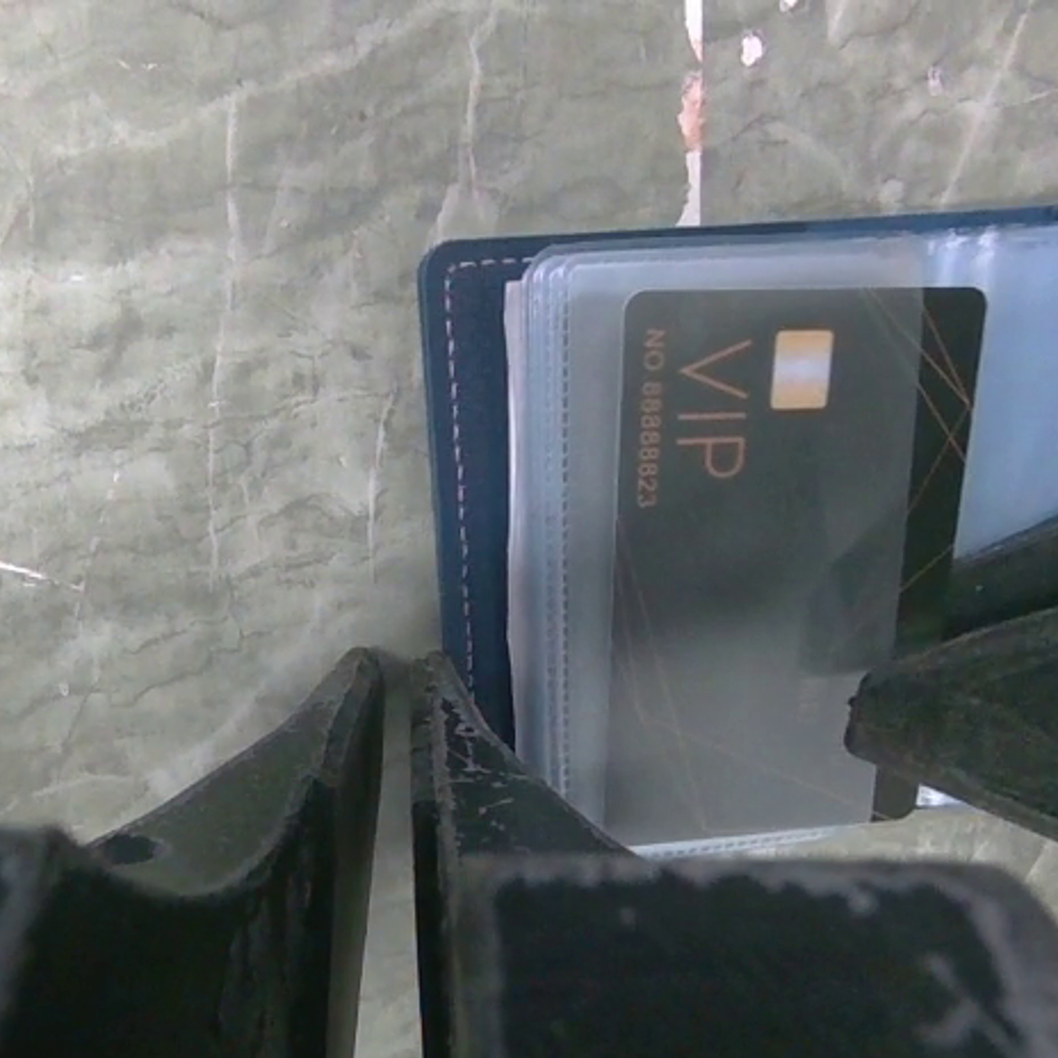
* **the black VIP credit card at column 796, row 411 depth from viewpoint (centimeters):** 14.2
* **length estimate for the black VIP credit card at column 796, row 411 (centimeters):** 8.4
